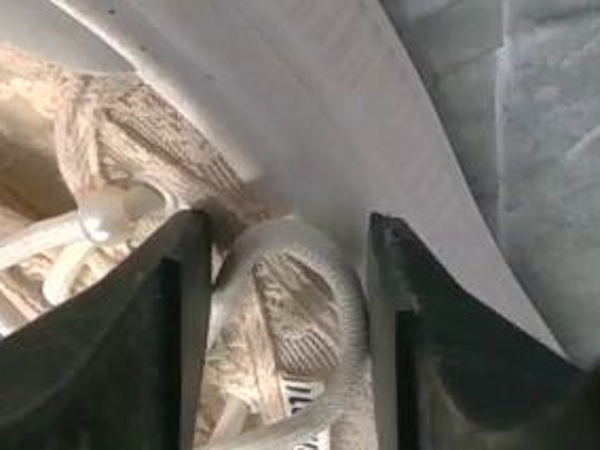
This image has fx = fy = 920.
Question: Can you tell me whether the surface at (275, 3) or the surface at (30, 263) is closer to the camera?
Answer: The surface at (275, 3)

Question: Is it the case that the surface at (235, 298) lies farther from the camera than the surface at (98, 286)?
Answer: Yep

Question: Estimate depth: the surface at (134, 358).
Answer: 9.7 centimetres

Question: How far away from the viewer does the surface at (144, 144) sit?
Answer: 13.5 centimetres

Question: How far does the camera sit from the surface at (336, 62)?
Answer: 14.3 centimetres

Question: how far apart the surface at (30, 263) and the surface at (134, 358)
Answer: 7.7 centimetres

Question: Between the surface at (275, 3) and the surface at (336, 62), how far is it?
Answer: 1.5 centimetres

